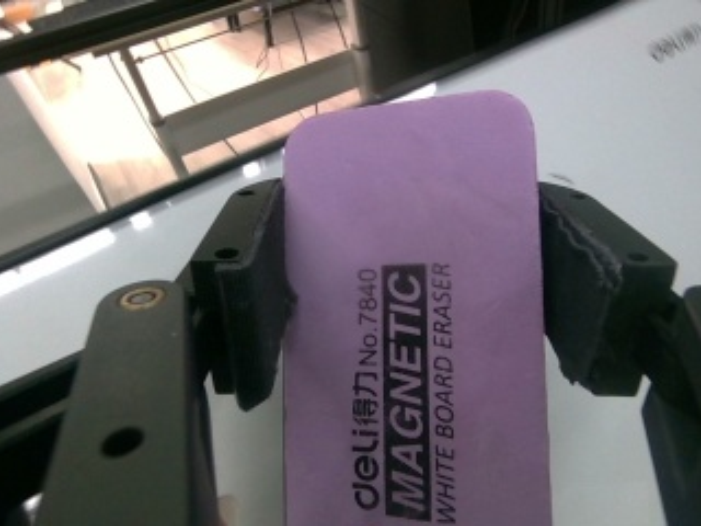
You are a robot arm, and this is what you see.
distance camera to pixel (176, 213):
133 mm
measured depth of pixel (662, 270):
72 mm
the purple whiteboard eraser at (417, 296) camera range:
96 mm
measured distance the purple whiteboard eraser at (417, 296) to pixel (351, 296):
14 mm
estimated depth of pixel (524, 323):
92 mm
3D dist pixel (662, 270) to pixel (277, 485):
98 mm
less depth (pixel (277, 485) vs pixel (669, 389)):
pixel (669, 389)
